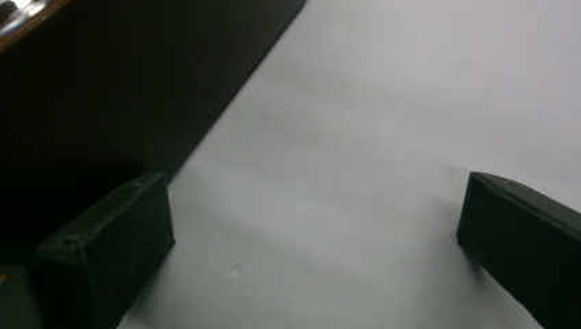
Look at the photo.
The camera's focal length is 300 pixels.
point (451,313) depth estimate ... 8.8 cm
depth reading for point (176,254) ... 8.9 cm
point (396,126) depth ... 11.7 cm
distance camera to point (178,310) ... 9.1 cm
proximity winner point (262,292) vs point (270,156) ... point (262,292)
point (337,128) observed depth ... 11.8 cm
